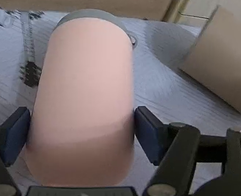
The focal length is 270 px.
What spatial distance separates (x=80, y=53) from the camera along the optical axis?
14.2cm

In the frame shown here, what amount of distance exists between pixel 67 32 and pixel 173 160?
103 millimetres

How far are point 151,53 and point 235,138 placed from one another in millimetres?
189

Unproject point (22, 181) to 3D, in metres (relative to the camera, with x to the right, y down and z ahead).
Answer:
(-0.056, 0.051, 0.149)

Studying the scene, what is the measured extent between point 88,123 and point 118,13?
1.695 feet

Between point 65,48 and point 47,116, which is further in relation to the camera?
point 65,48

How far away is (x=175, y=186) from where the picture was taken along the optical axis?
69 millimetres

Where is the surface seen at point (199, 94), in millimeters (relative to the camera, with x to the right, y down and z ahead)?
(78, -1, 262)

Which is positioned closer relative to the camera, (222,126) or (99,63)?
(99,63)

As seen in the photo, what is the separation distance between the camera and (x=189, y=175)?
0.241 ft

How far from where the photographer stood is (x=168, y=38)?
0.299m

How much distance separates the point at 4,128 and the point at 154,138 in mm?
61

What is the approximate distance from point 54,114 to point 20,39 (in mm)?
123

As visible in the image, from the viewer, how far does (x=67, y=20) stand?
165 mm

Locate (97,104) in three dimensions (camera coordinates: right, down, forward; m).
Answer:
(-0.011, 0.003, 0.128)

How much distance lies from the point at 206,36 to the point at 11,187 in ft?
0.669

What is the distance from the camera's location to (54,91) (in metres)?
0.131

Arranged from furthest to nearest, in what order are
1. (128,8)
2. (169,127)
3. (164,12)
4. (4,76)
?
(164,12)
(128,8)
(4,76)
(169,127)

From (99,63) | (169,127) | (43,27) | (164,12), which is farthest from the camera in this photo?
(164,12)

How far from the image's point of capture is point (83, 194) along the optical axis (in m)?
0.065

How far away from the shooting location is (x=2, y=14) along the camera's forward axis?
227 mm

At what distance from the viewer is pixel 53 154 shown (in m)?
0.121
